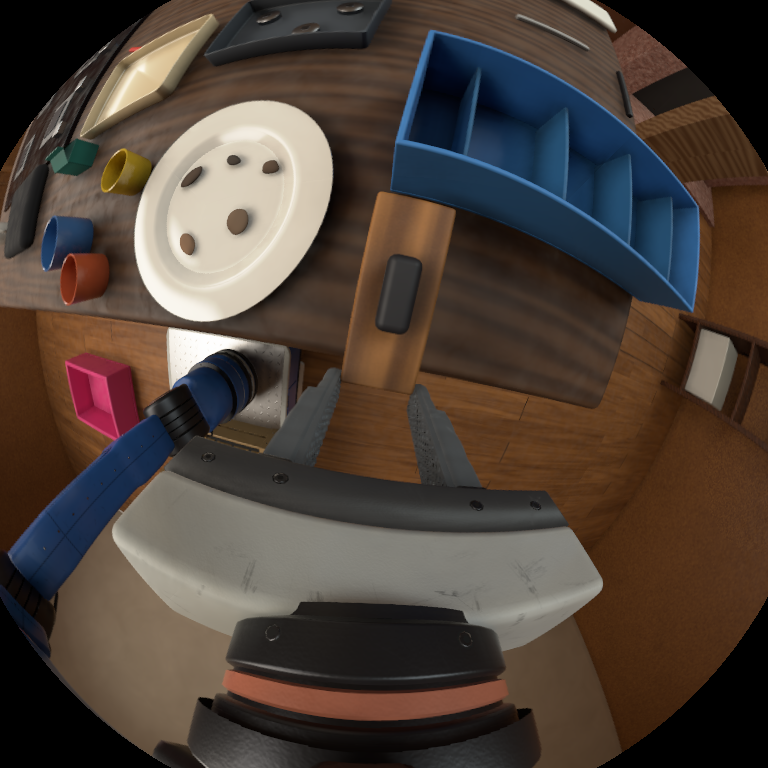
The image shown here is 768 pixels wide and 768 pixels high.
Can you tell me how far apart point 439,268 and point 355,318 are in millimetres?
66

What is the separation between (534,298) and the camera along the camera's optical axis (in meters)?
0.241

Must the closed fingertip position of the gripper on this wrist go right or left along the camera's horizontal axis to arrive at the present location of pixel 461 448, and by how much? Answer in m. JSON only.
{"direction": "right", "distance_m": 0.045}

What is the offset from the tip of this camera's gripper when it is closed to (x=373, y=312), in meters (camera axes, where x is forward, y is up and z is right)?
(-0.035, 0.053, 0.000)

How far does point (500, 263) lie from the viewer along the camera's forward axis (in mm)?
229

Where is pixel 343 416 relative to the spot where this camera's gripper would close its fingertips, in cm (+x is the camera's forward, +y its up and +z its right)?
(96.1, -14.0, -17.4)

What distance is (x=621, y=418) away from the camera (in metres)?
1.218

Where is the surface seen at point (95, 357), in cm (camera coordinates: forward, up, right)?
(98.1, 17.4, -189.3)

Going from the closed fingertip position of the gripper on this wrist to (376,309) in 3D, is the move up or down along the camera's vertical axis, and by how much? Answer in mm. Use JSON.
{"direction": "up", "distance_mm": 55}

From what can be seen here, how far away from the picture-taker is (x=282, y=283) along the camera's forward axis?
23.5 cm

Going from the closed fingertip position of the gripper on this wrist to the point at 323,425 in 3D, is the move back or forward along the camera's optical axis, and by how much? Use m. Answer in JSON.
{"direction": "back", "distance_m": 0.071}

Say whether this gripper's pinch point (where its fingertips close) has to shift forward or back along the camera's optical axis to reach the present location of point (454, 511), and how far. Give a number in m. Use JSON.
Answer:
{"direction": "back", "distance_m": 0.140}

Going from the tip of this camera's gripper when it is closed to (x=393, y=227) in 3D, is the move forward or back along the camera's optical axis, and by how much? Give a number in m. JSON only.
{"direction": "back", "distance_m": 0.055}

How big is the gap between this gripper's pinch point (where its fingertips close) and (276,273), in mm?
141

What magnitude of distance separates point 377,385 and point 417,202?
13.3cm

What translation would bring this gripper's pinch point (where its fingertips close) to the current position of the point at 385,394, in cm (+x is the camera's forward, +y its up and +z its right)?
(92.5, -4.0, 1.3)

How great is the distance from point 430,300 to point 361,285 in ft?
0.155

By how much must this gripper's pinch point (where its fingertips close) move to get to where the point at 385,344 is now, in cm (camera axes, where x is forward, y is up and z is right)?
(-2.7, 3.2, 0.8)

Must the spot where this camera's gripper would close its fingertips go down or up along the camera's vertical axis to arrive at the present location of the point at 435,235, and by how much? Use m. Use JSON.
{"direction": "up", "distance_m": 0.104}

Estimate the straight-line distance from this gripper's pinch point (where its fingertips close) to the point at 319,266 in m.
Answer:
0.131
